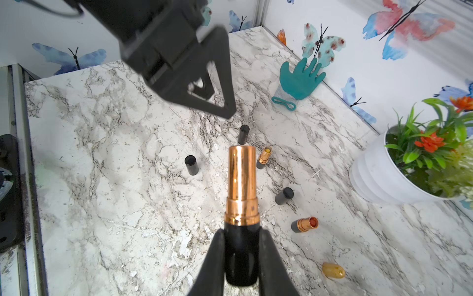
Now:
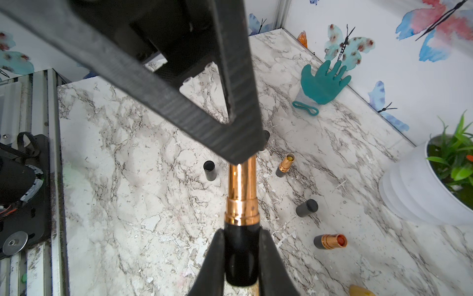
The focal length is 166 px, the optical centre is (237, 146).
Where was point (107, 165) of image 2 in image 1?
[84, 164]
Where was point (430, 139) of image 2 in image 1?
[388, 129]
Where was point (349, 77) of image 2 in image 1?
[324, 73]
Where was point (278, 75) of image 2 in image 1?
[258, 72]
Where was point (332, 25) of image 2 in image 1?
[307, 24]
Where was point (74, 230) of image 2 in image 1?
[51, 231]
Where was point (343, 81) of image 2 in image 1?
[318, 77]
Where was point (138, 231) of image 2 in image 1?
[120, 228]
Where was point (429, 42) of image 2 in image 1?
[390, 42]
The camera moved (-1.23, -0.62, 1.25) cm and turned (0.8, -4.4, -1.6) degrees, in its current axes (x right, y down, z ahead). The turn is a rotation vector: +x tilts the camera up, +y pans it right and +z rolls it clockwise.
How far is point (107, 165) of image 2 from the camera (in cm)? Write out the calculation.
Same point in image 1: (84, 164)
Lens distortion: small
With the camera's turn undone = (84, 164) rotated by (-0.8, 4.4, 1.6) degrees = (105, 161)
Disparity in y = 161 - 165 = -4 px, too small to triangulate
Depth: about 32.0 cm
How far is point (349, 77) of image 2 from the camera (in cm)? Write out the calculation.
Same point in image 1: (324, 73)
Lens distortion: small, but non-square pixels can throw off triangulation
Depth: about 47.4 cm
